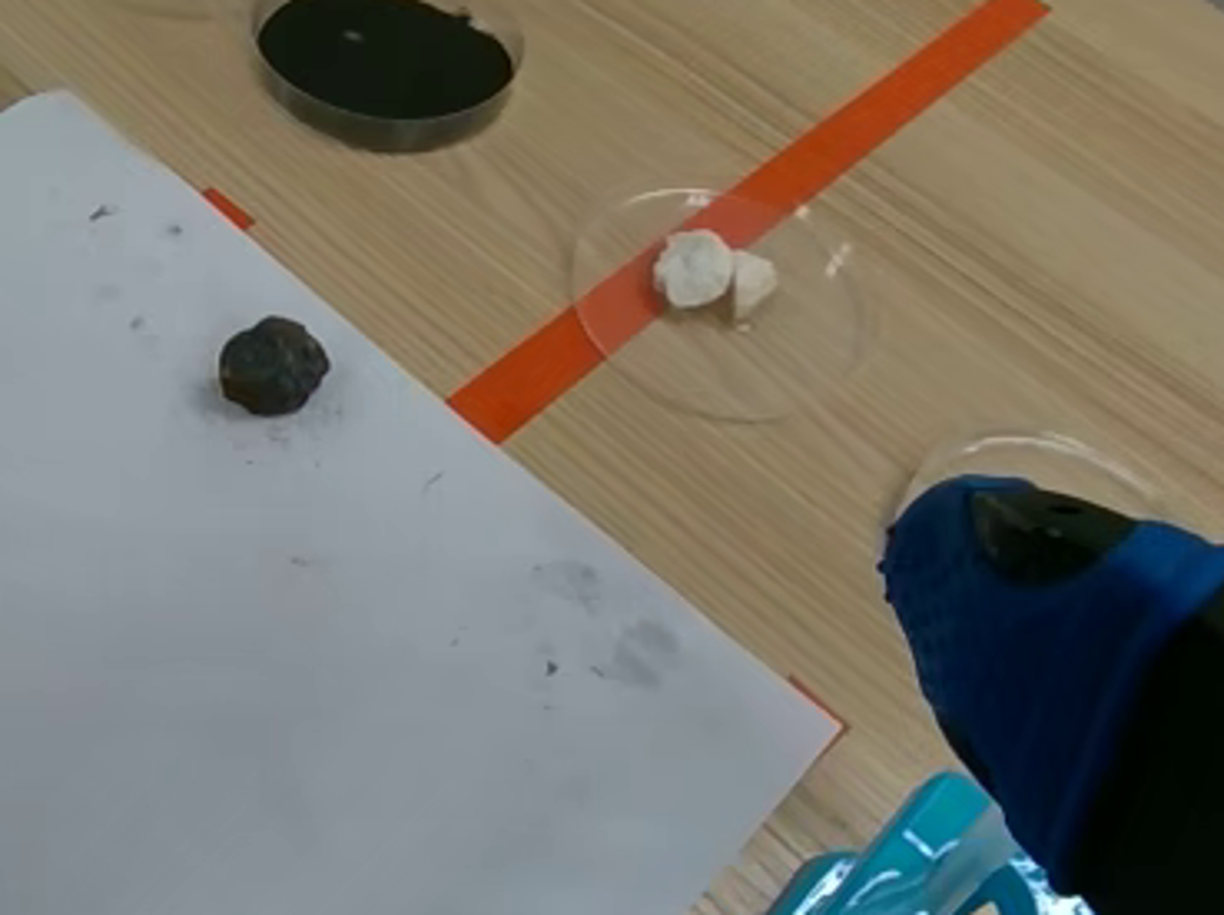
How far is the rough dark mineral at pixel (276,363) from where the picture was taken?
It's about 334 millimetres away.
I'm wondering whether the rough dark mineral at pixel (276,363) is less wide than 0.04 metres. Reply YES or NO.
YES
